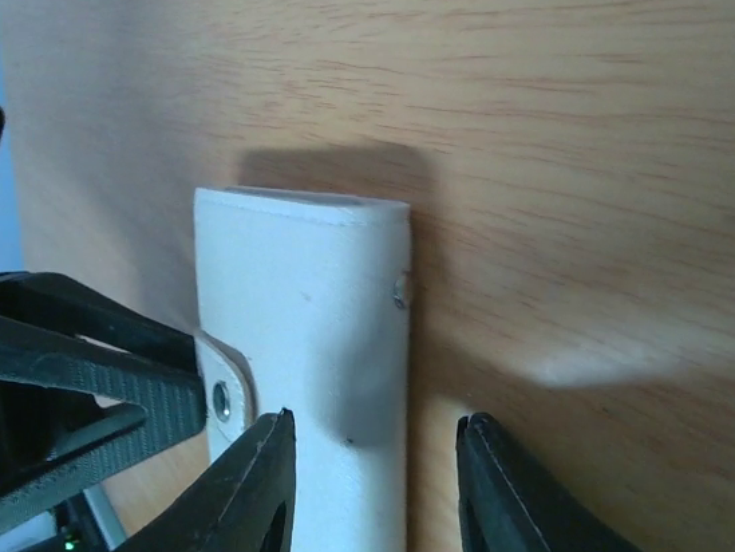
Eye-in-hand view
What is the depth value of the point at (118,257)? 10.0 in
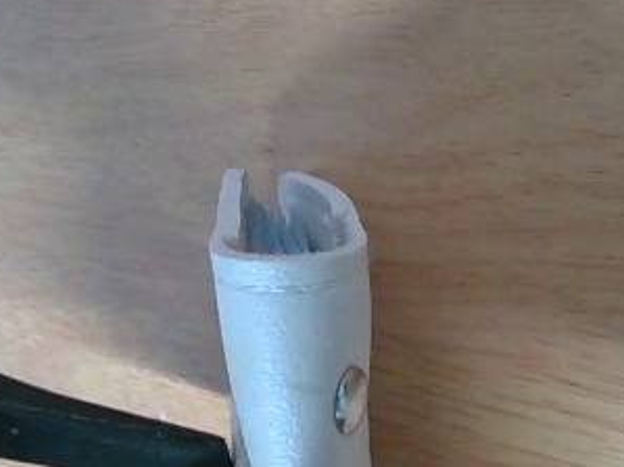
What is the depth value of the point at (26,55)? 8.1 in
